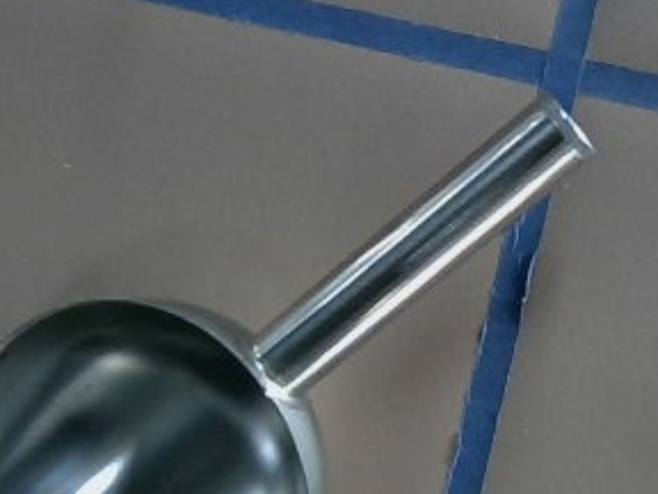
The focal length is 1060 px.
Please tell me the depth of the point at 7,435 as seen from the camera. 28.4 centimeters.
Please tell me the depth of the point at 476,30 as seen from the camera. 29.8 centimeters.
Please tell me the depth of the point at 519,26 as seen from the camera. 29.6 centimeters.
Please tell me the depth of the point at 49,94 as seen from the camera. 31.9 centimeters.
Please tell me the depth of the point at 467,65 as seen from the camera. 29.8 centimeters.
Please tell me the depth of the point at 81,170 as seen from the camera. 31.6 centimeters.
